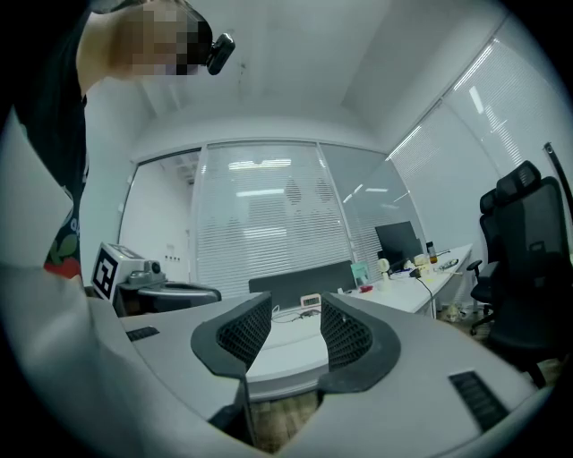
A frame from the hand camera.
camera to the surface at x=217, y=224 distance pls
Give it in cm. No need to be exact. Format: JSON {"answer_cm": 99}
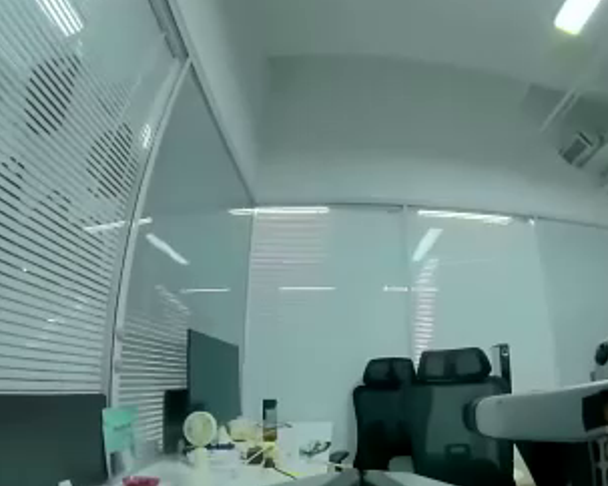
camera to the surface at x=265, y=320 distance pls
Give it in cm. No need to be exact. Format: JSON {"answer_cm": 212}
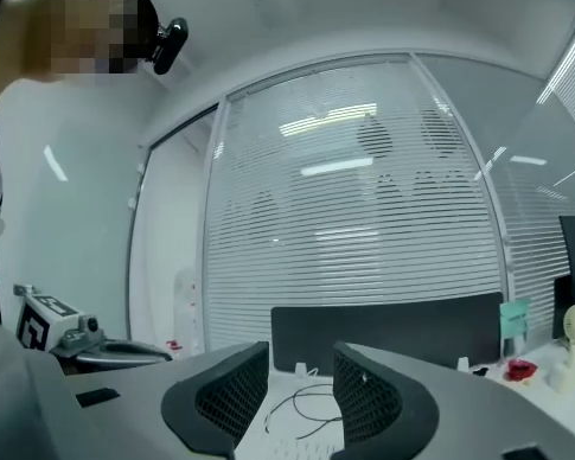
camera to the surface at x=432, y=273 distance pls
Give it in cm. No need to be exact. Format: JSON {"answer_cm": 49}
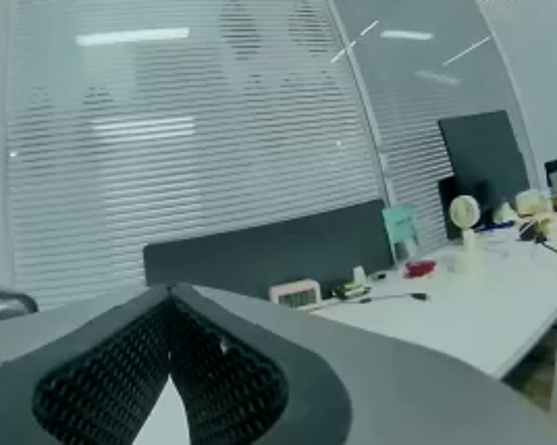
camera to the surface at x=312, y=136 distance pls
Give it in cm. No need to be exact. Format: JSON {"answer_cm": 111}
